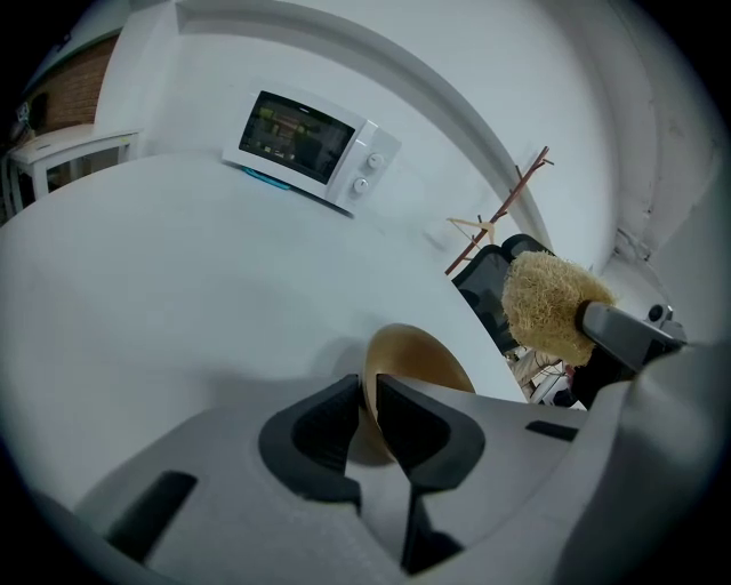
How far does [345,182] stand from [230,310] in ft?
1.396

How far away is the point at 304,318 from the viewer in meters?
0.166

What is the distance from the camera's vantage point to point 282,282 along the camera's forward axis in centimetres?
18.3

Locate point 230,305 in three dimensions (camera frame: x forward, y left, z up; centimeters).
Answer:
(13.0, 11.9, -1.2)

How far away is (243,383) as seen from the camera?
9.7 centimetres

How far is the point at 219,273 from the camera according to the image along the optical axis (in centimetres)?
14.3

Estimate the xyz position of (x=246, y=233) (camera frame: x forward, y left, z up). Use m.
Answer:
(0.205, 0.164, 0.080)

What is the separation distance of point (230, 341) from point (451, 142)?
1.200 metres

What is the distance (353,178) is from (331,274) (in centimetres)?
32.3

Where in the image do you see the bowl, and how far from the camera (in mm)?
[425, 357], 153 mm

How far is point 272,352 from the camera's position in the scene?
4.90 inches

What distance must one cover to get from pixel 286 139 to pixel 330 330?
0.483 meters

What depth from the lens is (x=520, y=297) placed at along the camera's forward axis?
99 millimetres

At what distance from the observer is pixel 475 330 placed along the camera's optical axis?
1.264 ft

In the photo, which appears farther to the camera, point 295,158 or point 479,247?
point 479,247

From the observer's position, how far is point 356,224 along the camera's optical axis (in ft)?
1.585

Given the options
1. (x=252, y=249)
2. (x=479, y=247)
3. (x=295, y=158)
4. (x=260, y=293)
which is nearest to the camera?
(x=260, y=293)

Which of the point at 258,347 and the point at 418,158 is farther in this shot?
the point at 418,158
